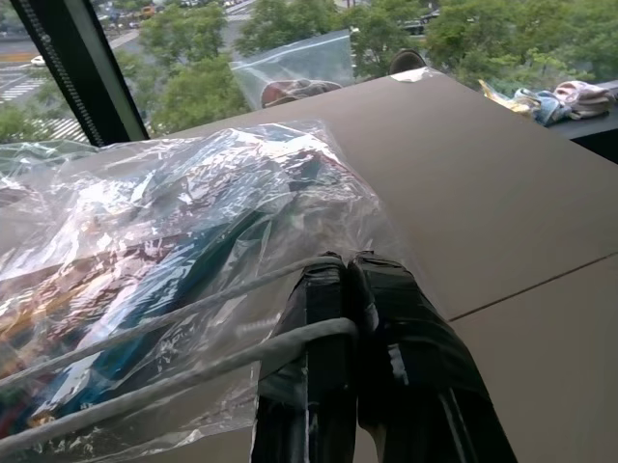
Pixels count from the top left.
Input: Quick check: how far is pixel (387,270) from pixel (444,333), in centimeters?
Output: 2.0cm.
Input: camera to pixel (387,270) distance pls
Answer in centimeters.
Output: 8.1cm.
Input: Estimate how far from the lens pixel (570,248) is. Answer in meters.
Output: 0.220m.
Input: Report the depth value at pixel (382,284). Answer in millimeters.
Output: 75mm.
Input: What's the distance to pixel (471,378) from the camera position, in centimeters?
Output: 6.1cm.
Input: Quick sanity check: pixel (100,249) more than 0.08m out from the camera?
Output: Yes.
